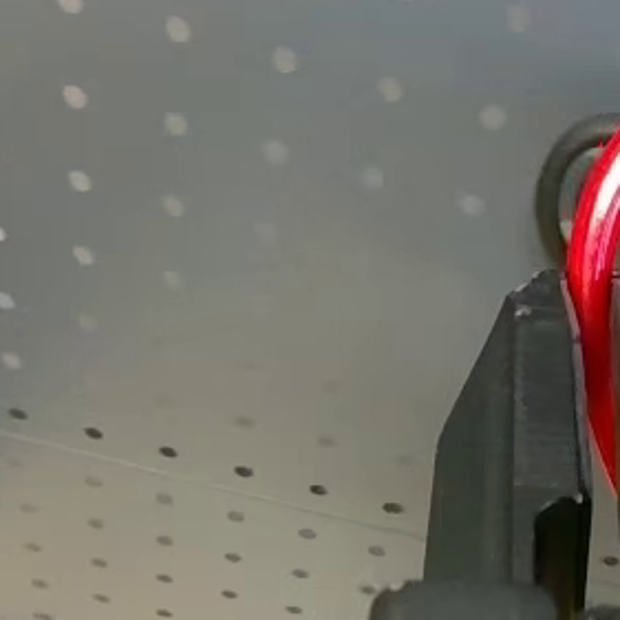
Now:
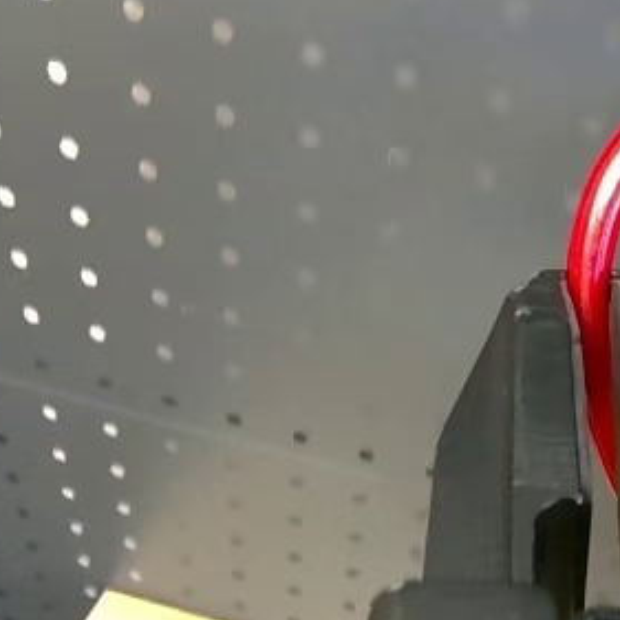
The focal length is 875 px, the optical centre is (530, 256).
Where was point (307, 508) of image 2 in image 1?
[154, 529]
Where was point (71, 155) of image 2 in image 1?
out of view
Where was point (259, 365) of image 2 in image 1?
[105, 374]
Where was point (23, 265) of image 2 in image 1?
out of view
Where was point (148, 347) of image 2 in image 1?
out of view
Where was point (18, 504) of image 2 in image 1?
out of view
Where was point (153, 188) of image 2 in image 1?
out of view
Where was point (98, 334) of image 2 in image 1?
out of view
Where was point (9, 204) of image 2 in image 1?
out of view
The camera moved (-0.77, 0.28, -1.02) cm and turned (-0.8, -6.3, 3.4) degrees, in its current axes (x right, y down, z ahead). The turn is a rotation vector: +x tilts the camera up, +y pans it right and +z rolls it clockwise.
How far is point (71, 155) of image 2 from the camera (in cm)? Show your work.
In image 1: out of view, so can't triangulate
Depth by eye: about 25.2 cm
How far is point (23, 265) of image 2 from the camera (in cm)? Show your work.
In image 1: out of view, so can't triangulate
Depth by eye: about 28.1 cm
